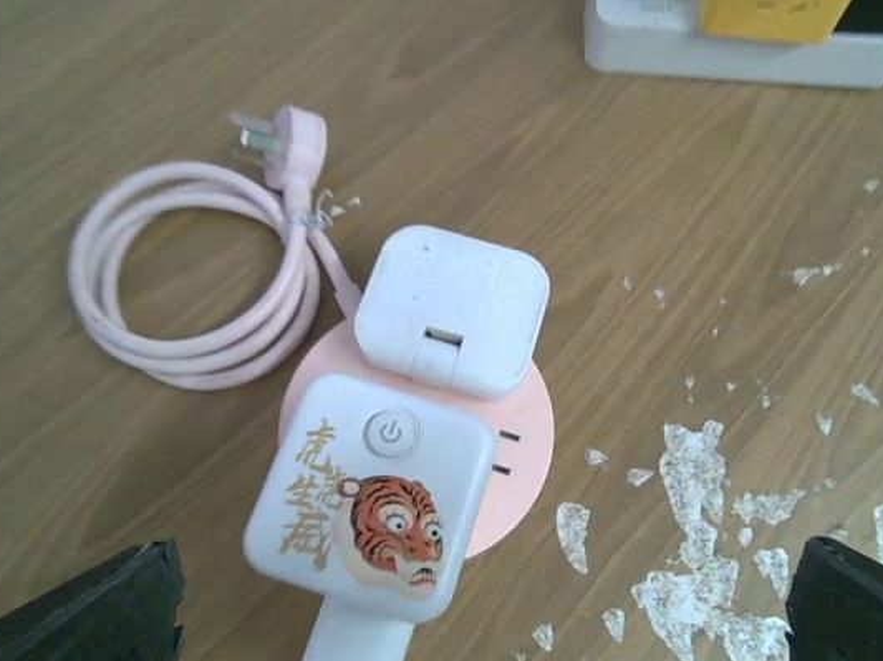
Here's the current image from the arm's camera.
Input: Which way must the pink round socket near (521, 443) move to reach the white power strip near (728, 48), left or right?
A: right B: left
Output: A
Input: So if the arm pushes the gripper 5 cm forward, do the fingertips end up past the pink round socket near (521, 443) or not?
A: No B: Yes
Output: A
Input: Does moving the gripper forward 10 cm result in the fingertips passing the white power strip near (728, 48)?
A: Yes B: No
Output: B
Input: Which vertical direction in the frame gets the pink round socket near (521, 443) over to the white power strip near (728, 48)?
A: up B: down
Output: A
